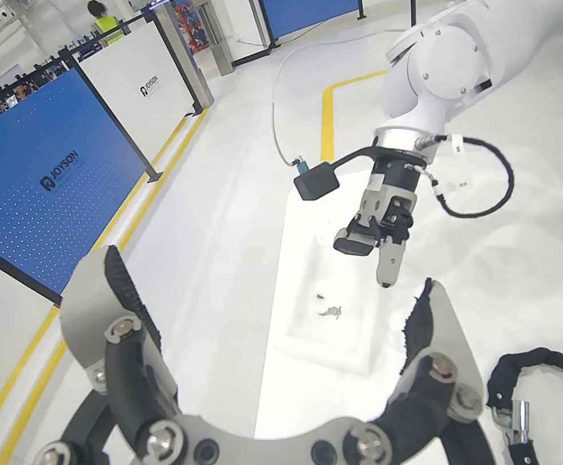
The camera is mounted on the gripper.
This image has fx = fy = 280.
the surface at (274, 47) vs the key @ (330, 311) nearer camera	key @ (330, 311)
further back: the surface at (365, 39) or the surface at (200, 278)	surface at (365, 39)
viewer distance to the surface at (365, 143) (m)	2.02
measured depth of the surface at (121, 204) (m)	2.44
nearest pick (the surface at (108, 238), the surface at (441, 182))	surface at (441, 182)
